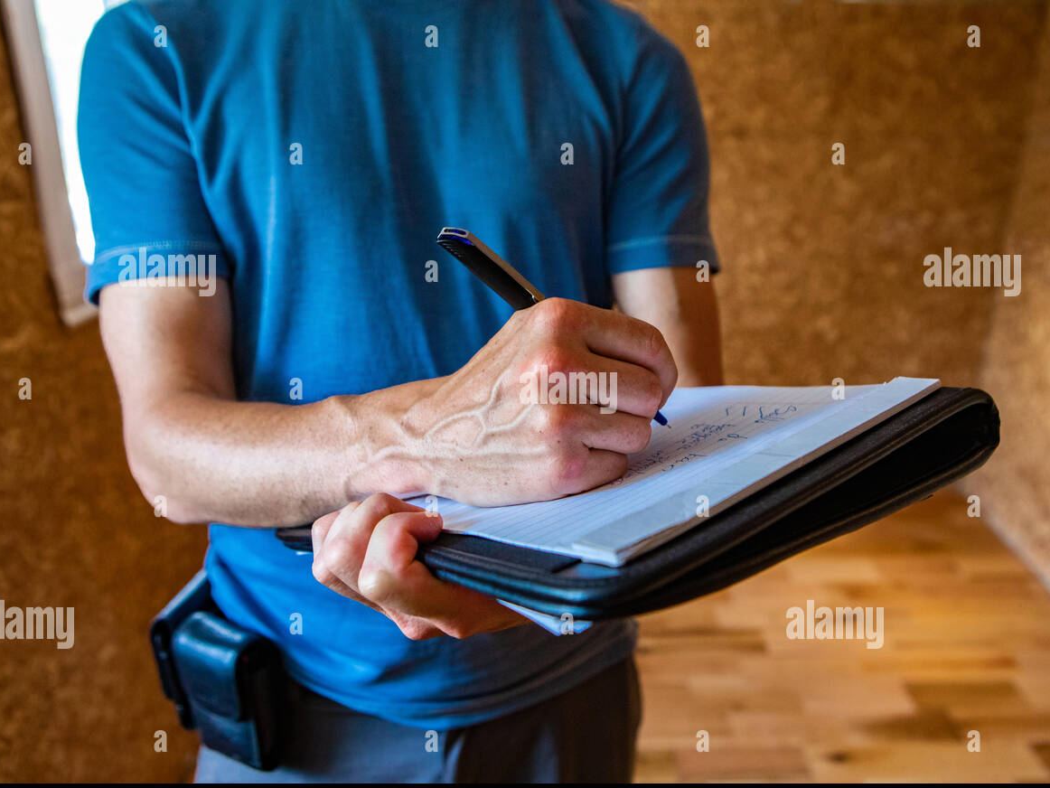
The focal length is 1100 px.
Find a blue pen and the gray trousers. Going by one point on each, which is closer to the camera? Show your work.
Blue pen: at (494, 273), depth ~ 58.4 cm
Gray trousers: at (459, 753), depth ~ 71.1 cm
Depths: 58.4 < 71.1
Closer to the camera: blue pen
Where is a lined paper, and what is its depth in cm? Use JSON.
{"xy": [693, 465], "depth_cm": 53.2}
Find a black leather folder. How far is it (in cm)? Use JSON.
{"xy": [741, 528], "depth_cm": 46.4}
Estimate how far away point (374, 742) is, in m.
0.72
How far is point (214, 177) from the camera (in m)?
0.68
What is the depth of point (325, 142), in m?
0.69
